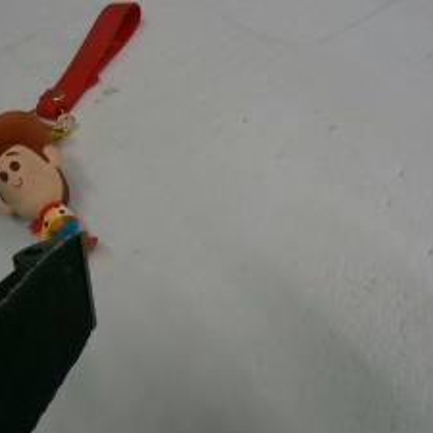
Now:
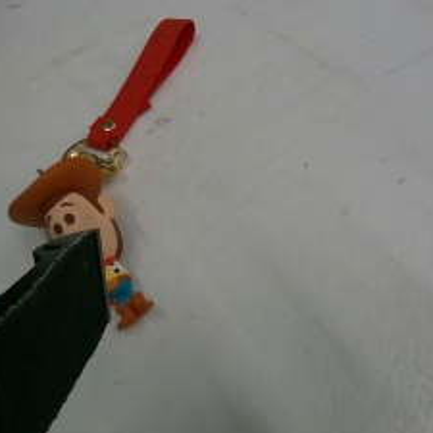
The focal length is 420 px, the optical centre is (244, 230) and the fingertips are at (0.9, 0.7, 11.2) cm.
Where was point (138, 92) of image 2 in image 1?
[86, 67]
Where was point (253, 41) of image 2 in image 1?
[196, 21]
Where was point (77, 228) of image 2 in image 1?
[23, 175]
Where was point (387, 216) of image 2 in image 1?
[320, 156]
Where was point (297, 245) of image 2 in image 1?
[236, 185]
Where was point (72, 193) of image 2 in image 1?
[17, 145]
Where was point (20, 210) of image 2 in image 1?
out of view
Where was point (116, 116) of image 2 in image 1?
[65, 88]
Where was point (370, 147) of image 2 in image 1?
[304, 101]
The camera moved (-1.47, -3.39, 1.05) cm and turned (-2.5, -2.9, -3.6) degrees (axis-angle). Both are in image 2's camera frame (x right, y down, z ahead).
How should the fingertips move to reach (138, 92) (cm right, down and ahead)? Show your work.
Match in image 1: (86, 67)
Lens distortion: small
Without the rotation = (86, 67) rotated by (2.5, 2.9, 3.6) degrees = (118, 40)
Disparity in y = 40 − 92 = -52 px
Pixels from centre = 40 − 230 = -190 px
Depth = (focal length × move down − pixels from centre × move ahead) / disparity = (420 × (-3.39) − (-190) × 1.05) / (-52) = (-1423.8 − (-199.5)) / (-52) = -1224.3 / (-52) = 23.5 cm
Right of the camera = (x − centre x) × depth / focal length = (138 − 244) × 23.5 / 420 = -5.9 cm
Down from the camera = (y − centre y) × depth / focal length = (92 − 230) × 23.5 / 420 = -7.7 cm
From the fingertips = (right, down, depth) − fingertips = (-5.9, -7.7, 23.5) − (0.9, 0.7, 11.2) = (-6.8, -8.4, 12.3) cm
Between the fingers? no
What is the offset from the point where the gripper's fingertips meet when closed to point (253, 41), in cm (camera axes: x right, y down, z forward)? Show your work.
Match in image 1: (196, 21)
Lens distortion: small
Without the rotation = (196, 21) rotated by (2.5, 2.9, 3.6) degrees = (231, -4)
Disparity in y = -4 − 41 = -45 px
Pixels from centre = -4 − 230 = -234 px
Depth = (focal length × move down − pixels from centre × move ahead) / disparity = (420 × (-3.39) − (-234) × 1.05) / (-45) = (-1423.8 − (-245.7)) / (-45) = -1178.1 / (-45) = 26.2 cm
Right of the camera = (x − centre x) × depth / focal length = (253 − 244) × 26.2 / 420 = 0.6 cm
Down from the camera = (y − centre y) × depth / focal length = (41 − 230) × 26.2 / 420 = -11.8 cm
From the fingertips = (right, down, depth) − fingertips = (0.6, -11.8, 26.2) − (0.9, 0.7, 11.2) = (-0.3, -12.5, 15.0) cm
Between the fingers? no
